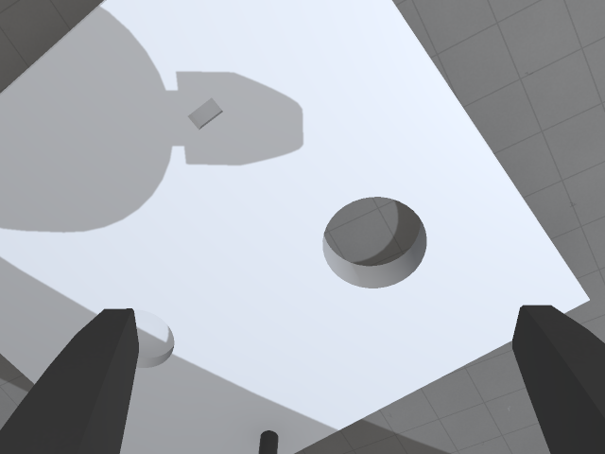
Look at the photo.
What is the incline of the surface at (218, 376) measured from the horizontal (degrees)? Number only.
0
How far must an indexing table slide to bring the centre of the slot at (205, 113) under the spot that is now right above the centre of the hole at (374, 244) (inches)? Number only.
2.7
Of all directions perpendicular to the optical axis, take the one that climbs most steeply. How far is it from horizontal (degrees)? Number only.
26
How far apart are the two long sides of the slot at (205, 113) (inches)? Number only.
0.2
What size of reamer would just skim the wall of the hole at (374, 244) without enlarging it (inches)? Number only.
1.3
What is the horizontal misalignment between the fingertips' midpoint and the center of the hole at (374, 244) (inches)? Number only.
1.3
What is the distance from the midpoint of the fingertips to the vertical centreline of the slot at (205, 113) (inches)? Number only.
1.5
